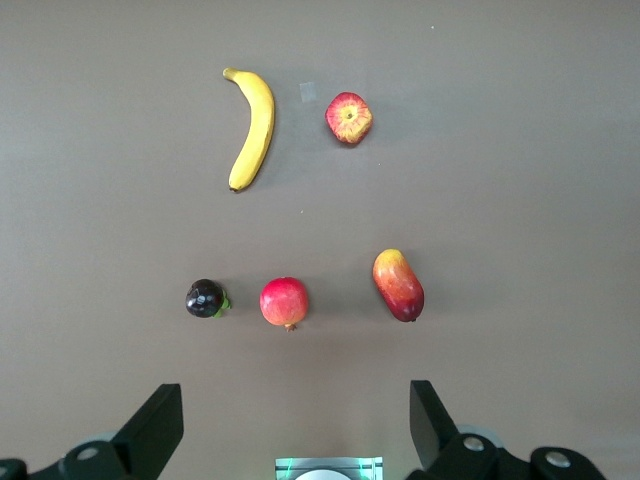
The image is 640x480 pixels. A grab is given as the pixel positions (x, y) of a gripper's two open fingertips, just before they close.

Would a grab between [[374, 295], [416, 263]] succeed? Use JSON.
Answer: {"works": true}

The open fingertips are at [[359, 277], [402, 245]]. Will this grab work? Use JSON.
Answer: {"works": false, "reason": "slips"}

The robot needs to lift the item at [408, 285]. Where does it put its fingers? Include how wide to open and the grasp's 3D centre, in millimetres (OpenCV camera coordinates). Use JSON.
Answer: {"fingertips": [[375, 296], [421, 272]], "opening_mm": 82, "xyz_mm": [122, 66, 632]}

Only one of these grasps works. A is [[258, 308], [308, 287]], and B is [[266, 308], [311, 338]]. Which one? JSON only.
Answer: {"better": "A", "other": "finger_hits_object"}

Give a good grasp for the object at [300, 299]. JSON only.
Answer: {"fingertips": [[260, 287], [310, 311]]}

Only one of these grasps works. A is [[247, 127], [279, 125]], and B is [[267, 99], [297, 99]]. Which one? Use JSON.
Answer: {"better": "A", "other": "finger_hits_object"}

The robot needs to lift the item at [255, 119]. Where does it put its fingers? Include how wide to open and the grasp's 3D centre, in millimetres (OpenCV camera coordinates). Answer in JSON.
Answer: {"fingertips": [[244, 132], [280, 131]], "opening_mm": 59, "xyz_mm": [-97, -180, 620]}

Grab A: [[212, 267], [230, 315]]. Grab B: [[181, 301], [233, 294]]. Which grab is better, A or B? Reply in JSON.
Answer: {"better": "B", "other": "slips"}

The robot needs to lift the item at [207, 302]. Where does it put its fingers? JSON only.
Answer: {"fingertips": [[191, 278], [223, 315]]}

